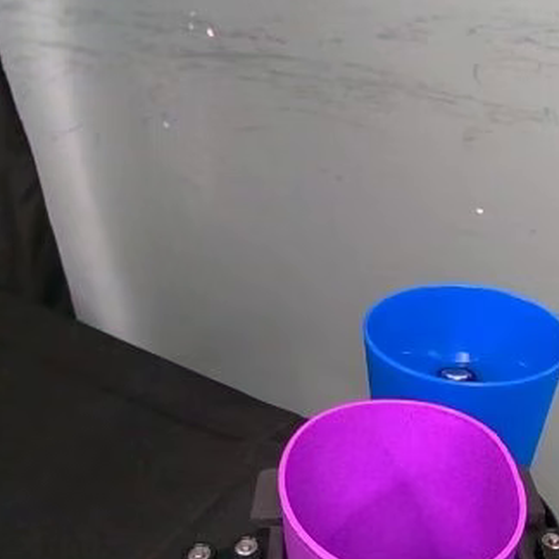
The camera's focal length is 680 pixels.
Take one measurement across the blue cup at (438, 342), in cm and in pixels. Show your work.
True span ~ 6.2 cm
Opposite edges: (370, 311), (552, 394)
Span in pixels = sqrt((552 - 370)**2 + (394 - 311)**2) = 200 px
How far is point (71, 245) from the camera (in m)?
1.022
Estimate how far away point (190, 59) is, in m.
0.766
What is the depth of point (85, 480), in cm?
39.6
